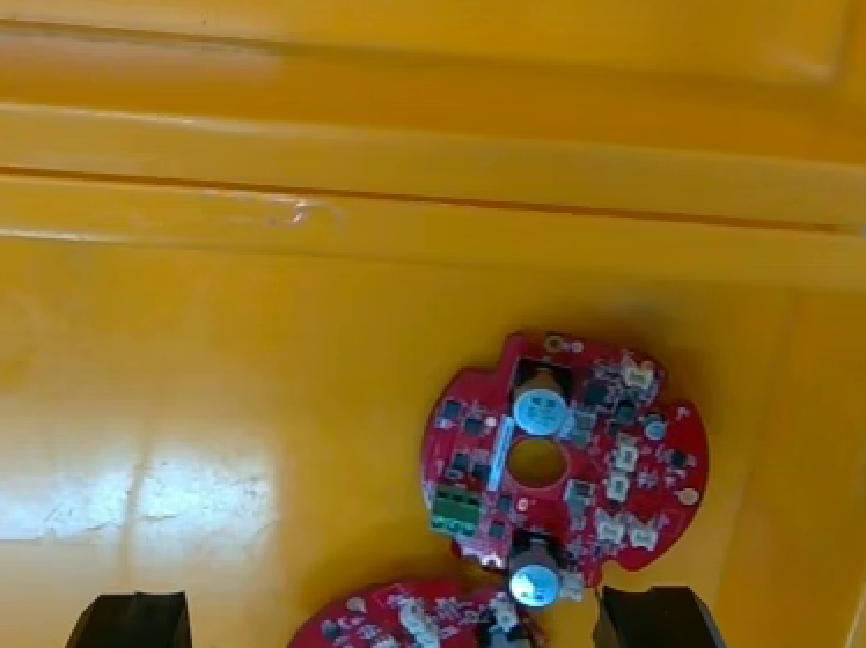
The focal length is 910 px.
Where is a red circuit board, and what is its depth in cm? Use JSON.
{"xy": [626, 473], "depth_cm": 28.5}
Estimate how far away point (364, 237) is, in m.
0.203
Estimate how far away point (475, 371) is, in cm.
28.6
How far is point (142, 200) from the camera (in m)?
0.198
